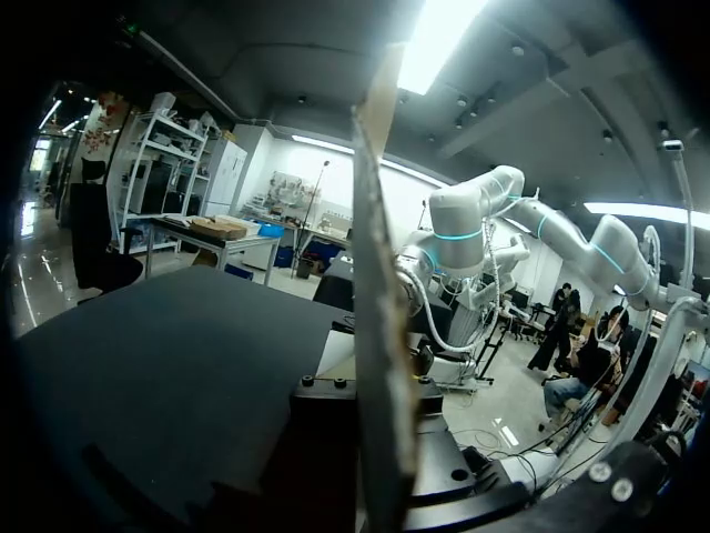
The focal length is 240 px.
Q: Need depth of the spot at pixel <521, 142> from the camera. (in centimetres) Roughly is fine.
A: 267 cm
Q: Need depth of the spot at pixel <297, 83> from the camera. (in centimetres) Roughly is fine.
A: 290 cm
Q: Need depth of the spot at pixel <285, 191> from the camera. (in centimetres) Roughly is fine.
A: 441 cm
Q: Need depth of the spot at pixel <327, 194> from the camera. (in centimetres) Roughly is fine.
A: 458 cm
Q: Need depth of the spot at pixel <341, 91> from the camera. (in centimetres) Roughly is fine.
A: 302 cm
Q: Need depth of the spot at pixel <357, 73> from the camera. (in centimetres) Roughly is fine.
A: 244 cm
